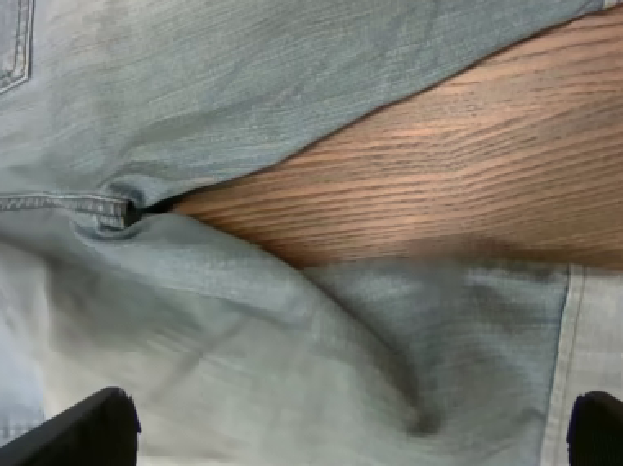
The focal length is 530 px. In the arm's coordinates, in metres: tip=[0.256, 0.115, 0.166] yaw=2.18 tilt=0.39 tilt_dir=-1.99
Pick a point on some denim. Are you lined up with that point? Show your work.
Denim: at (82, 74)
Where the gripper would land: (425, 263)
Offset right in the image: about -0.197 m
Offset up in the image: about 0.099 m
Image right, in the arm's axes = (cos(yaw), sin(yaw)) = (cos(2.18), sin(2.18)) = (-0.572, 0.820)
Image up, in the arm's axes = (-sin(yaw), cos(yaw)) = (-0.820, -0.572)
Move = offset right * image right + offset up * image up = -0.197 * (-0.572, 0.820) + 0.099 * (-0.820, -0.572) = (0.032, -0.218) m
Goal = tip + move = (0.256, 0.115) + (0.032, -0.218) = (0.288, -0.103) m
Length of the move = sqrt(0.032^2 + (-0.218)^2) = 0.220 m
Lined up (within 0.02 m)? 0.220 >= 0.02, so no
